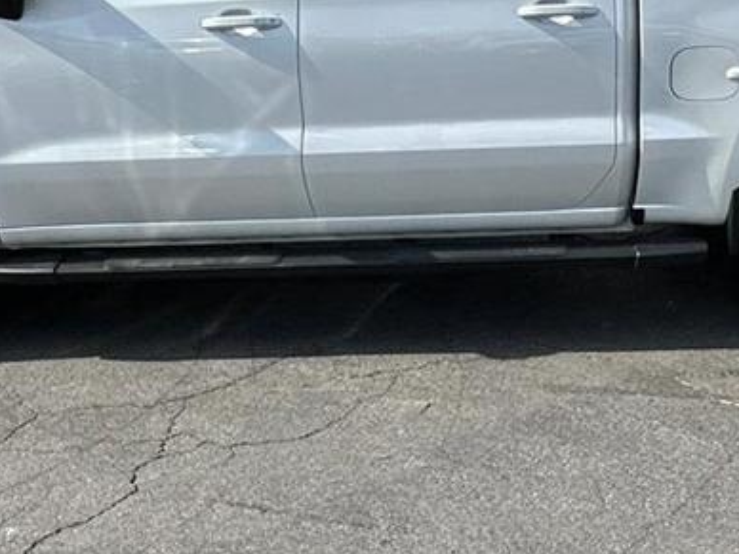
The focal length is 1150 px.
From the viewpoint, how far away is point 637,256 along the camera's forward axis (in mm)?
4273

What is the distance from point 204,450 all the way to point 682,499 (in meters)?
1.48

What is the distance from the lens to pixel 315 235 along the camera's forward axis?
14.3 ft

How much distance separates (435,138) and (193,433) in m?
1.33

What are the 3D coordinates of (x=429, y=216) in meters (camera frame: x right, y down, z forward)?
(0.23, -0.23, 4.31)

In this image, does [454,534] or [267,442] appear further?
[267,442]

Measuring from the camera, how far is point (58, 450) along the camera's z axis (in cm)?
382

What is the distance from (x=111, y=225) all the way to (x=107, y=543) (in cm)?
146

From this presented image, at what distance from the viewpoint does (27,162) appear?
4.23m

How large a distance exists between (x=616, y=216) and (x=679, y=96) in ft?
1.69

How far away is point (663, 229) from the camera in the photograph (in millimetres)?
4393

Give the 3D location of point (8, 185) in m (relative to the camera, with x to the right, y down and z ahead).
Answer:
(-1.33, -0.34, 4.27)

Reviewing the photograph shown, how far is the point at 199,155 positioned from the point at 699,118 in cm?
185

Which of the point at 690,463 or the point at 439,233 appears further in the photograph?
the point at 439,233

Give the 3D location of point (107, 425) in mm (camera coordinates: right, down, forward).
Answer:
(-877, 489, 3981)

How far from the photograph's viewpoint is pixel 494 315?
490 cm

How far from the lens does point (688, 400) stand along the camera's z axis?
3982mm

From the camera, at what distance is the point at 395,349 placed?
456 cm

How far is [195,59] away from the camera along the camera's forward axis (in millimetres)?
4101

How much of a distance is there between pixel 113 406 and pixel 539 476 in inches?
60.9
